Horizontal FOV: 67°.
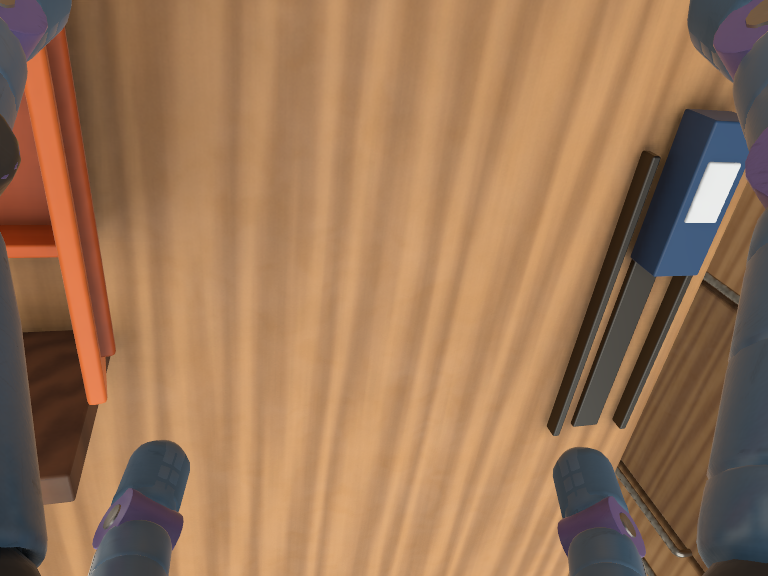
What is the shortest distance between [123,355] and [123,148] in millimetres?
165

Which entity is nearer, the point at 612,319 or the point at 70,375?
the point at 70,375

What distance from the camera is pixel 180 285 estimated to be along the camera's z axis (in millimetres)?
426

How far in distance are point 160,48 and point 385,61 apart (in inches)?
5.42

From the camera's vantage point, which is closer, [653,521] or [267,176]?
[267,176]

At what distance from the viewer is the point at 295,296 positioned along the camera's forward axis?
45.4 cm

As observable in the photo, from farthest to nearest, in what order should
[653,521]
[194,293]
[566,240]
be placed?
[653,521] > [566,240] > [194,293]

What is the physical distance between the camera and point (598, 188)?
1.537 feet

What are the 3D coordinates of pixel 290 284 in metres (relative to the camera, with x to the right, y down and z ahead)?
(-0.072, -0.003, 0.448)

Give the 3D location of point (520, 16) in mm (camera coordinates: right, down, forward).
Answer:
(90, -179, 382)

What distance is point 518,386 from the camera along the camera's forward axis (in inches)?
22.44

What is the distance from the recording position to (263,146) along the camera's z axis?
38.7cm

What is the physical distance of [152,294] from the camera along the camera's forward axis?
42.5 centimetres

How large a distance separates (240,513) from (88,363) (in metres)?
0.381

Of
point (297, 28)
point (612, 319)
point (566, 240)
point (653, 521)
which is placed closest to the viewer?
point (297, 28)

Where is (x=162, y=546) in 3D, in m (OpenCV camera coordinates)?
(-0.067, 0.078, 0.175)

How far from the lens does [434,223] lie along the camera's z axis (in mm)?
449

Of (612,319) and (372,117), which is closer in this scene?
(372,117)

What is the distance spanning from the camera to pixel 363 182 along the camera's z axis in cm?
41.7

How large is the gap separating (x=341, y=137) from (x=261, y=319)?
0.517ft

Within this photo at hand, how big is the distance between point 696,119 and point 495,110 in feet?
0.508

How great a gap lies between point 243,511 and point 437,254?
32.5 centimetres

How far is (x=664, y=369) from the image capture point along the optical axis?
1351 mm
